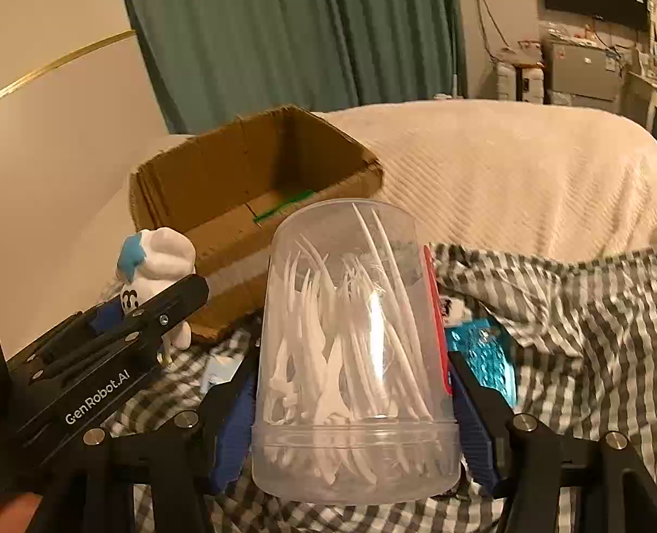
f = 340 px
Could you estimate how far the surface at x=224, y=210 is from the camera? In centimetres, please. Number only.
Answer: 53.0
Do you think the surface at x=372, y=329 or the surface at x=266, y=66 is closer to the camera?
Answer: surface at x=372, y=329
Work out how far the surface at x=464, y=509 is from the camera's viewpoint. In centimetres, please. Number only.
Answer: 19.4
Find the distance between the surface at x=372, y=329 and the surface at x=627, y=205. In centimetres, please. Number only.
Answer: 50.8
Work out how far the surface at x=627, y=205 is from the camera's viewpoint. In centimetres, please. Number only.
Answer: 34.2
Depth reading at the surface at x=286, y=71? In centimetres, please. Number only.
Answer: 163.6
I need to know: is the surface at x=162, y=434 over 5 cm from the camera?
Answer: yep
